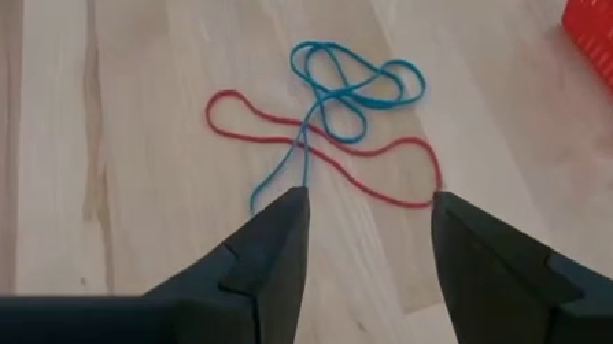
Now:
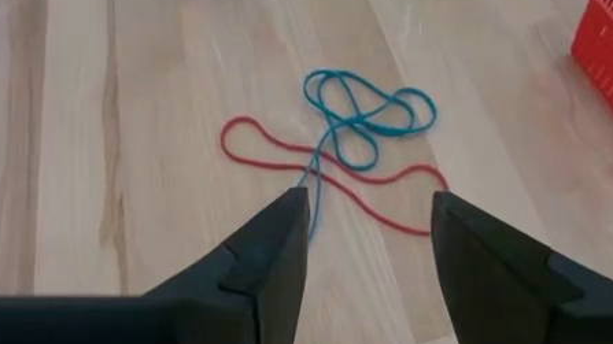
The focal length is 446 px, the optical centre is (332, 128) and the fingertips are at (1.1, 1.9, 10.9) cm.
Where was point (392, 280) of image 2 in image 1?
[381, 251]
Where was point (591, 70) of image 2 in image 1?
[582, 40]
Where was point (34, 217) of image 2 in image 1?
[16, 193]
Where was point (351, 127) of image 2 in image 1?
[339, 99]
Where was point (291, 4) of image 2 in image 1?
out of view
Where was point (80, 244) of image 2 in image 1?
[63, 220]
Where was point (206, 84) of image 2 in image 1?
[190, 57]
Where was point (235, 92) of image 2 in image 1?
[220, 65]
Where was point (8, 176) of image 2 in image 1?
out of view
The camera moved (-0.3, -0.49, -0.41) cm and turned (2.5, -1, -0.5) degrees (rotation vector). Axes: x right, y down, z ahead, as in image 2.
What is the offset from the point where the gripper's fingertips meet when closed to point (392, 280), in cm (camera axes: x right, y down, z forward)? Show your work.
Match in image 1: (381, 251)
Lens distortion: small
Without the rotation = (381, 251) rotated by (-2.5, 1, 0.5) degrees = (388, 273)
Shift in y = 273 - 280 = -7 px, too small to triangulate
Depth by eye ≈ 24.0 cm
Right of the camera = (x - centre x) · depth / focal length = (392 - 332) · 24.0 / 446 = 3.2 cm
Down from the camera = (y - centre y) · depth / focal length = (280 - 128) · 24.0 / 446 = 8.2 cm
Offset = (right, down, depth) - fingertips = (3.2, 8.2, 24.0) - (1.1, 1.9, 10.9) = (2.1, 6.3, 13.1) cm
Is that point where the fingertips would close? no
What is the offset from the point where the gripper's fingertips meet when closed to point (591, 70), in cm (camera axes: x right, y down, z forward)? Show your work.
Match in image 1: (582, 40)
Lens distortion: small
Without the rotation = (582, 40) rotated by (-2.5, 1, 0.5) degrees = (591, 62)
Shift in y = 62 - 70 = -8 px, too small to triangulate
Depth by eye ≈ 30.3 cm
Right of the camera ≈ 17.8 cm
Down from the camera ≈ -4.0 cm
Offset = (right, down, depth) - fingertips = (17.8, -4.0, 30.3) - (1.1, 1.9, 10.9) = (16.7, -5.9, 19.4) cm
Is that point where the fingertips would close? no
